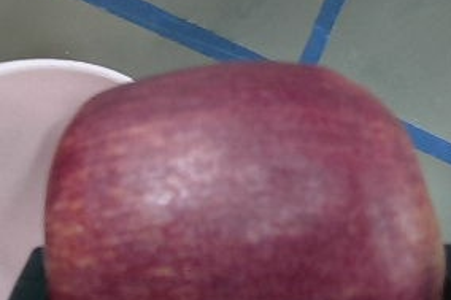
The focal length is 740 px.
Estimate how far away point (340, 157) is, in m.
0.13
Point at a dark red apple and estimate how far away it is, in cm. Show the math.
Position in the image: (246, 246)
Edges: (50, 291), (436, 221)
Apparent size = √((436 − 50)² + (291 − 221)²) = 392 px
Real size ≈ 7.0 cm
Distance from the camera = focal length × real size / apparent size = 740 × 7.0 / 392 = 13.2 cm
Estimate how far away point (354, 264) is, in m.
0.12
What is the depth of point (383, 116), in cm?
14.0
